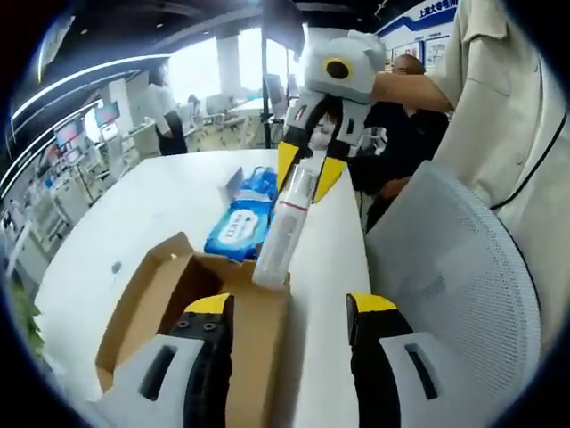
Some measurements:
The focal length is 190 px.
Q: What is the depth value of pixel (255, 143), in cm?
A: 288.8 centimeters
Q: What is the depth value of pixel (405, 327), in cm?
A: 6.4 centimeters
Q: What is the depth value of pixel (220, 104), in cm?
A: 367.6 centimeters
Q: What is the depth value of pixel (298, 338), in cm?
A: 24.2 centimeters
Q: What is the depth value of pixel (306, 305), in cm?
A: 28.8 centimeters
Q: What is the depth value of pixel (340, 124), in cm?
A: 18.3 centimeters
